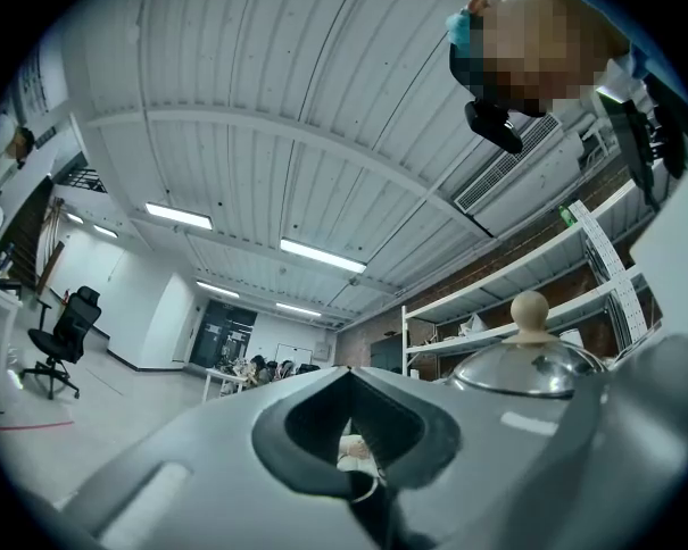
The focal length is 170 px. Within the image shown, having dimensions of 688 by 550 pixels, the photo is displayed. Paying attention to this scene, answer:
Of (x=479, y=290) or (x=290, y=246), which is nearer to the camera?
(x=479, y=290)

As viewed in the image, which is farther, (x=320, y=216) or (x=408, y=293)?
(x=408, y=293)

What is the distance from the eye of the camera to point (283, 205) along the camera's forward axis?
1.991 metres

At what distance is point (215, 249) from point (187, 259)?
1301 mm

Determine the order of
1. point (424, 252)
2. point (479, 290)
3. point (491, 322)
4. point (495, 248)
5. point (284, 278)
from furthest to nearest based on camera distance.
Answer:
point (284, 278) → point (424, 252) → point (495, 248) → point (491, 322) → point (479, 290)

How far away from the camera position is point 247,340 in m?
4.237

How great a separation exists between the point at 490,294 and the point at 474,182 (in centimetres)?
103.3

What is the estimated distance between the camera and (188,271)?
11.238 ft

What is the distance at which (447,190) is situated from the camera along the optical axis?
1.552 metres

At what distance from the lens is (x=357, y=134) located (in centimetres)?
125.3

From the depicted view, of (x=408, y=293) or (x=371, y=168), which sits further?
(x=408, y=293)

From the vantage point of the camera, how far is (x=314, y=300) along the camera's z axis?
4506 millimetres

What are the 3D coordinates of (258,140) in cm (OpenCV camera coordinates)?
(-81.7, -130.1, 132.7)

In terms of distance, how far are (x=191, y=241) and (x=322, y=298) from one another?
10.516ft

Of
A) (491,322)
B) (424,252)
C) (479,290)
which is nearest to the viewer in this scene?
(479,290)

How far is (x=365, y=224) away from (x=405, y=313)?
4.001ft

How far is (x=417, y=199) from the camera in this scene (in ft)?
5.635

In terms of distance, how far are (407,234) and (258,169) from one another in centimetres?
194.8

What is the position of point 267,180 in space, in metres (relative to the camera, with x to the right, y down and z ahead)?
(-0.849, -1.067, 1.711)

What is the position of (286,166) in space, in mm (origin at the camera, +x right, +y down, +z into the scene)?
(-594, -1118, 1566)

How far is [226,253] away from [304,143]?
8.847 feet

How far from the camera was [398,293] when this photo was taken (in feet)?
10.274

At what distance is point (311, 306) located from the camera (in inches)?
179.87
